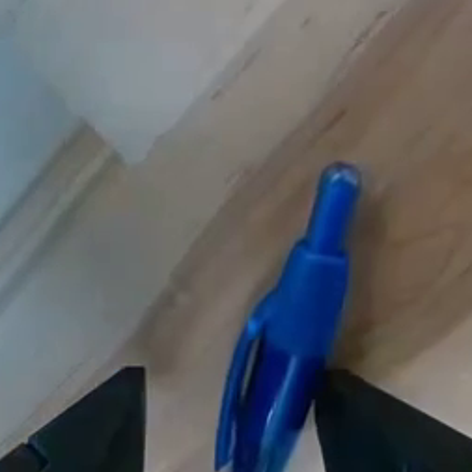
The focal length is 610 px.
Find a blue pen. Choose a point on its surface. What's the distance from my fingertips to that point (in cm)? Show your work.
Where the fingertips would meet: at (244, 398), depth ≈ 11.0 cm
Blue pen: at (288, 344), depth ≈ 10.0 cm
Forward = object depth - fingertip depth = 10.0 - 11.0 = -1.0 cm
Right of the fingertips ≈ 0.6 cm
Down from the fingertips ≈ -1.1 cm
Distance = sqrt(forward^2 + right^2 + down^2) = sqrt((-1.0)^2 + 0.6^2 + (-1.1)^2) = 1.6 cm
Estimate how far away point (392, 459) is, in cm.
7.6
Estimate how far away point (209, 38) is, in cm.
8.8
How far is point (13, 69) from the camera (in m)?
0.09
